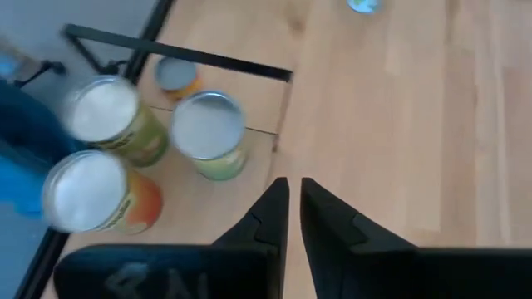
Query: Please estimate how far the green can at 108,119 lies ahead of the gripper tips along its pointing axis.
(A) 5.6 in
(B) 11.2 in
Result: (A)
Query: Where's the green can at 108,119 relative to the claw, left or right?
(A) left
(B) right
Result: (A)
